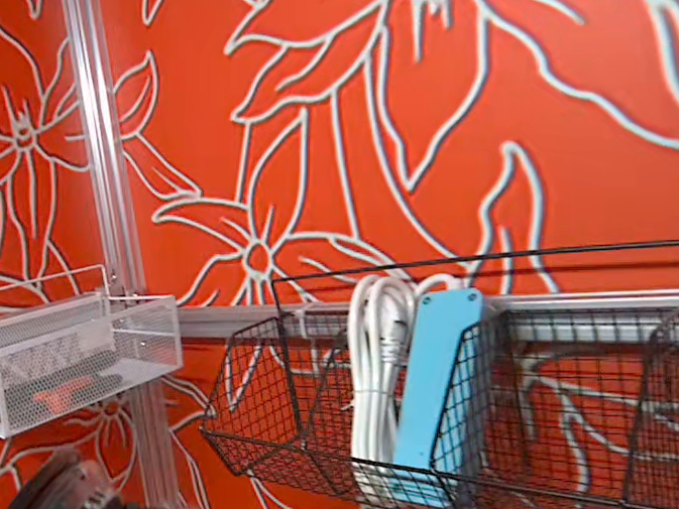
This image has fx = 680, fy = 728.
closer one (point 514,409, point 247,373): point 514,409
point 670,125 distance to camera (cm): 57
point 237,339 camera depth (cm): 81
